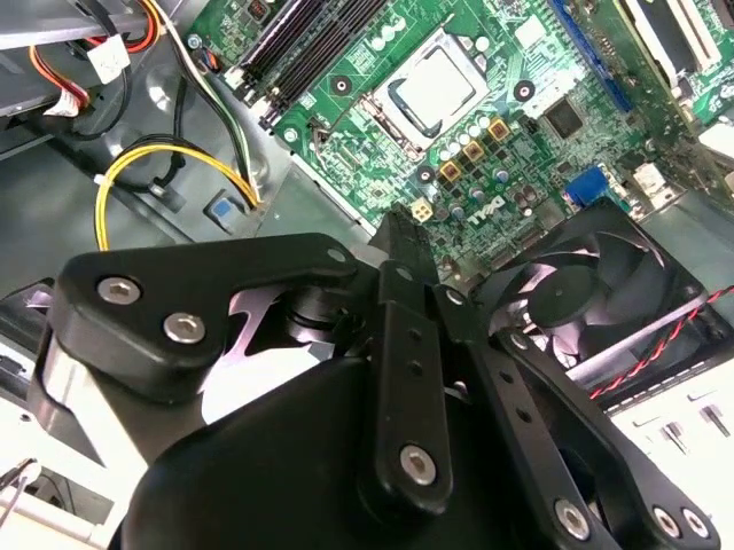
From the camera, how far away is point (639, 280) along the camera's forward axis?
196mm

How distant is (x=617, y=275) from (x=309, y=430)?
0.616ft

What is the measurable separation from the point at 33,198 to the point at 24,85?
0.281 ft

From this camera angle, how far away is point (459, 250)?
319 mm

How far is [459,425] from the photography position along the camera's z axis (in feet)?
0.283

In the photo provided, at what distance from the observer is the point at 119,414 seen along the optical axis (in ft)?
0.222

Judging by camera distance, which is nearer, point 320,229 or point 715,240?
point 715,240

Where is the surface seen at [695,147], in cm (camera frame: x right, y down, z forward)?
(15.3, -5.8, 20.9)

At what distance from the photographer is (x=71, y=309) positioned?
0.220 feet

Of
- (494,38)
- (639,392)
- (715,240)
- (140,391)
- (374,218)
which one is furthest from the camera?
(374,218)

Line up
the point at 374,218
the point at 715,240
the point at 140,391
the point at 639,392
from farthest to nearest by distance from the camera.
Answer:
1. the point at 374,218
2. the point at 715,240
3. the point at 639,392
4. the point at 140,391

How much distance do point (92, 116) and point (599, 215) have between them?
0.305m

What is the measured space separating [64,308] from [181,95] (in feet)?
0.806

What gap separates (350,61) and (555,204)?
158mm

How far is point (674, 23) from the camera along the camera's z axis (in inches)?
7.15

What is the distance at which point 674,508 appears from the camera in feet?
0.275

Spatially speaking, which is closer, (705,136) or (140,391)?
(140,391)

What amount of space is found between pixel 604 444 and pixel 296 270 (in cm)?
7.5

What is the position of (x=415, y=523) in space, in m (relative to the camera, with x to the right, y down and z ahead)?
(0.007, 0.034, 0.061)

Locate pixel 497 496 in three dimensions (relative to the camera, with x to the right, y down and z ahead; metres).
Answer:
(0.021, 0.037, 0.074)

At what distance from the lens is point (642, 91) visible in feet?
0.707

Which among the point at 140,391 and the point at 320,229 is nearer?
the point at 140,391

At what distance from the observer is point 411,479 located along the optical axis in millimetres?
61
